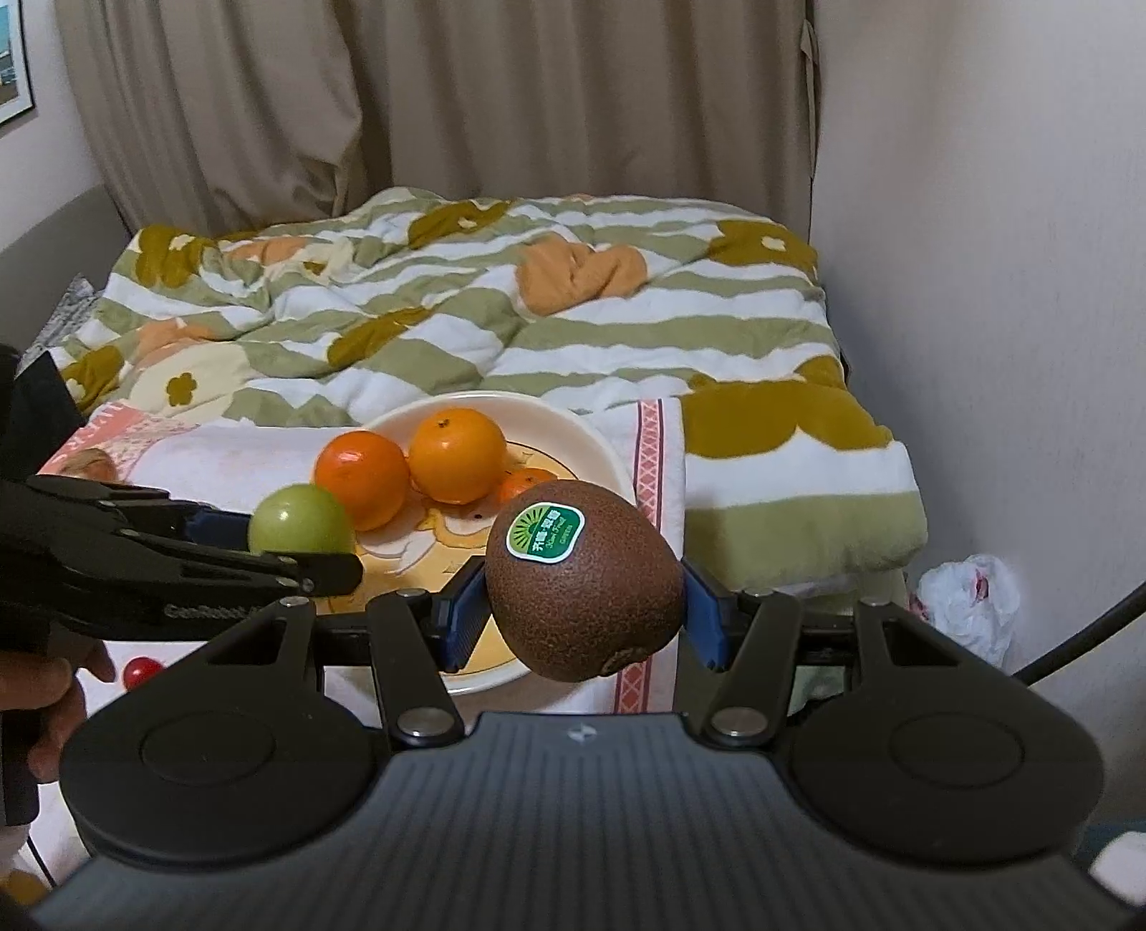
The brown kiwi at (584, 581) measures 0.045 metres across.
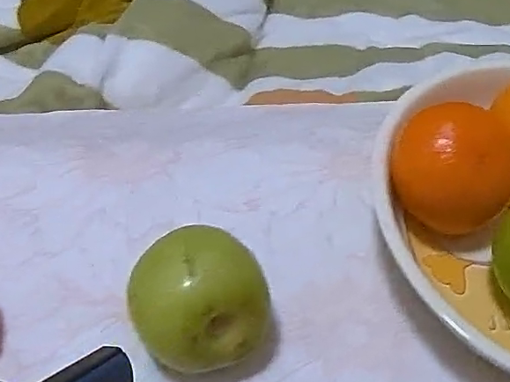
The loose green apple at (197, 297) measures 0.050 metres across.
